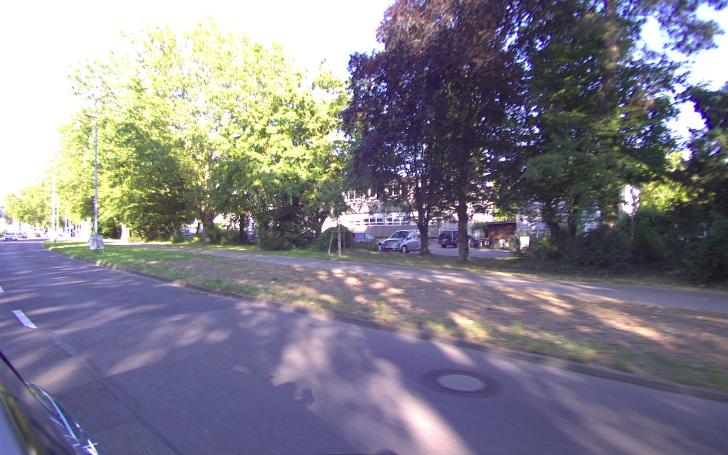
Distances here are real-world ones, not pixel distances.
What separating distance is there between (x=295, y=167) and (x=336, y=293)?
17429 mm

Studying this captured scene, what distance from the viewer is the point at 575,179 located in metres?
13.9

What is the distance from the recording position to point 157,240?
188ft

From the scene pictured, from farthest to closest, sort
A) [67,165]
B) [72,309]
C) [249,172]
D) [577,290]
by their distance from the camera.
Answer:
[67,165] > [249,172] > [577,290] > [72,309]

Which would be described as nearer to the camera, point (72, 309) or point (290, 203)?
point (72, 309)

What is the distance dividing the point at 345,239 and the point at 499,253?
1515cm

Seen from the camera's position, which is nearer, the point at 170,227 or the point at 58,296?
the point at 58,296

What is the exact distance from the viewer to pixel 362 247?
26507mm

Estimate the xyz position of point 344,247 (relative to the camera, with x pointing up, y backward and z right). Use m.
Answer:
(-1.21, -22.21, -0.81)

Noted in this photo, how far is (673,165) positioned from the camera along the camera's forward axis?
12.8m

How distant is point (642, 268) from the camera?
1422 cm

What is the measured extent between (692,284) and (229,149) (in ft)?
93.2

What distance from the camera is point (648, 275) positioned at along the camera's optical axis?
13.9 metres

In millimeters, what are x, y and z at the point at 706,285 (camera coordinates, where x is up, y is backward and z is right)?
(-1614, -10607, 9751)

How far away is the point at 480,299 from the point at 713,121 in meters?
8.61

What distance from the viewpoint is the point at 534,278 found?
49.4 feet

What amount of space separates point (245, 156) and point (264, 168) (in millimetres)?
1647

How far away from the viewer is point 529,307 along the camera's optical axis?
8.91m

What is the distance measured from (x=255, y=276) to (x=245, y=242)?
2461 centimetres

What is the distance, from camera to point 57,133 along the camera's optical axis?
56.9 m

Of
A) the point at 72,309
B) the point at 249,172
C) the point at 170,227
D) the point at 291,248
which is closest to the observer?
the point at 72,309

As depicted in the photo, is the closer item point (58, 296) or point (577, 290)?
point (58, 296)

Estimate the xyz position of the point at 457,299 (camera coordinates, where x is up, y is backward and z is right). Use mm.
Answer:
(-1831, -9672, 2521)
